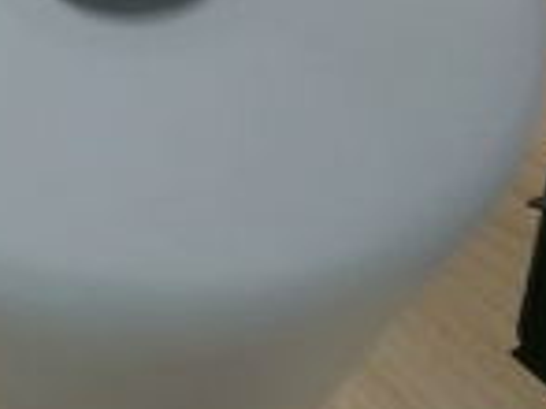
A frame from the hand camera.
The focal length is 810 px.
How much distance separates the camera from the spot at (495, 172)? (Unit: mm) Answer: 81 mm
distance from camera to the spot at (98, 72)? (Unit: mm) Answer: 74 mm
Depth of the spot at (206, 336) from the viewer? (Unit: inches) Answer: 2.8 in
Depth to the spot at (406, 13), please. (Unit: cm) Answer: 8.3 cm
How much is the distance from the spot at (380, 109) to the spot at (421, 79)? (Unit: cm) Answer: 0.6 cm
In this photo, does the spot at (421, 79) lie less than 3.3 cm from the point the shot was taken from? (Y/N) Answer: N
